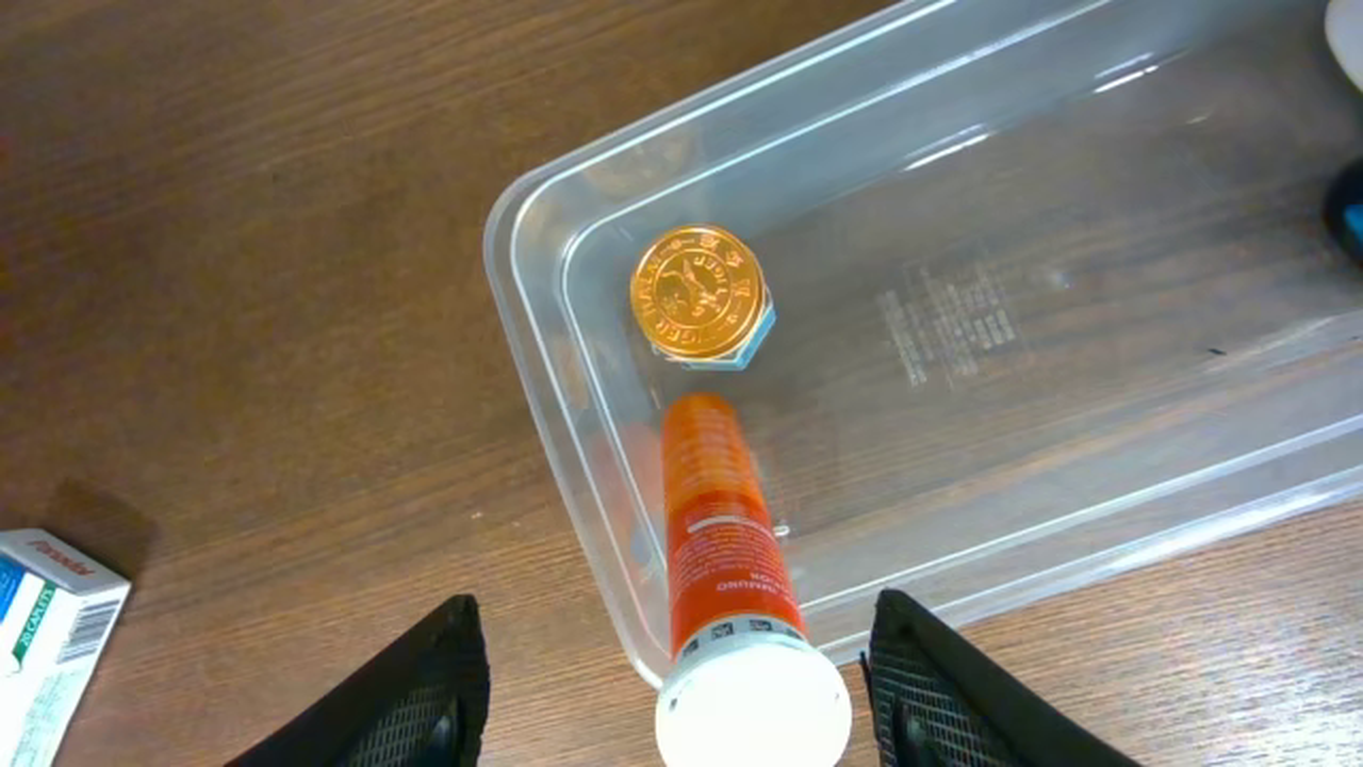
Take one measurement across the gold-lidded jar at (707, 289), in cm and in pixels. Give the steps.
Real size ≈ 4.0 cm
Opposite edges: (673, 358), (734, 236)
Size in the image = sqrt((734 - 673)^2 + (358 - 236)^2) = 136 px
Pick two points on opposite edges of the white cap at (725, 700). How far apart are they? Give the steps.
Real size ≈ 3.2 cm
Opposite edges: (659, 700), (848, 700)
Size in the image = 848 - 659 = 189 px
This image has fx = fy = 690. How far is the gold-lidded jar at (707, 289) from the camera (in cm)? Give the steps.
Distance = focal length * real size / size in the image = 690 * 4.0 / 136 = 20.3 cm
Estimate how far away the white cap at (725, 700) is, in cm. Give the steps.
Distance = focal length * real size / size in the image = 690 * 3.2 / 189 = 11.7 cm
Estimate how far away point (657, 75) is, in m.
0.267
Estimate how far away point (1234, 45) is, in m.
0.238
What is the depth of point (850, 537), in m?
0.247
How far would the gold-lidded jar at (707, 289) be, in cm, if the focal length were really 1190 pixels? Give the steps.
Distance = focal length * real size / size in the image = 1190 * 4.0 / 136 = 35.0 cm
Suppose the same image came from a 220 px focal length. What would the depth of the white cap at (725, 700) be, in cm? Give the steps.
Distance = focal length * real size / size in the image = 220 * 3.2 / 189 = 3.7 cm
